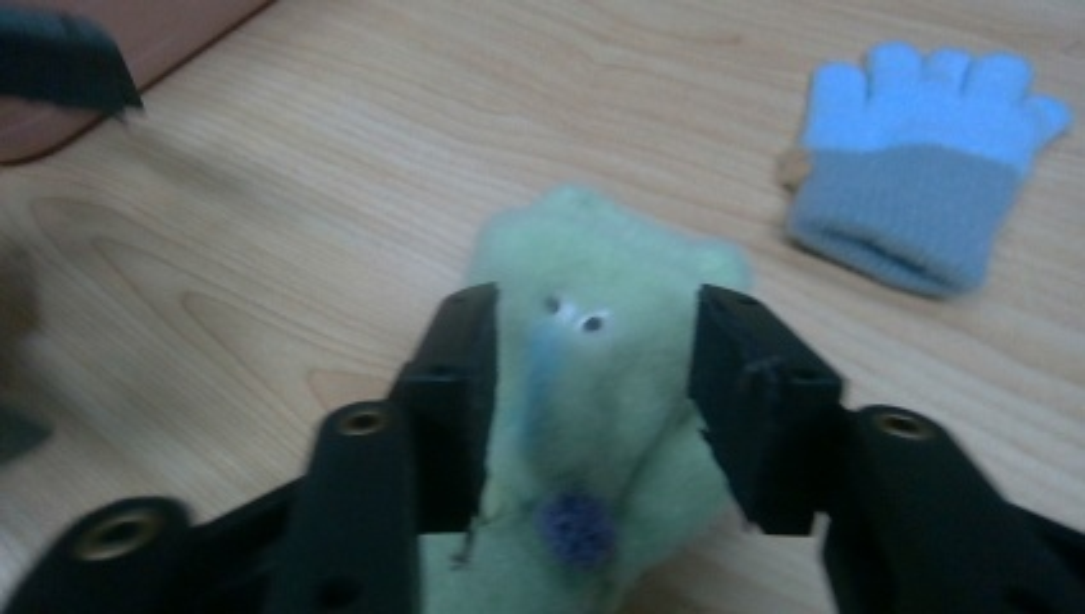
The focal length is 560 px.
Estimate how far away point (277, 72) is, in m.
0.252
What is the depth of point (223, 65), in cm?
25.7
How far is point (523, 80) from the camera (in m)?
0.242
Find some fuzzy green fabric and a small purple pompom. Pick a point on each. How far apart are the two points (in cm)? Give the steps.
Fuzzy green fabric: at (605, 487), depth: about 9.6 cm
Small purple pompom: at (574, 520), depth: about 9.4 cm
Offset across the image: about 0.7 cm
Depth offset = 9.6 - 9.4 = 0.2 cm
Distance = sqrt(offset across the image^2 + depth offset^2) = sqrt(0.7^2 + 0.2^2) = 0.7 cm
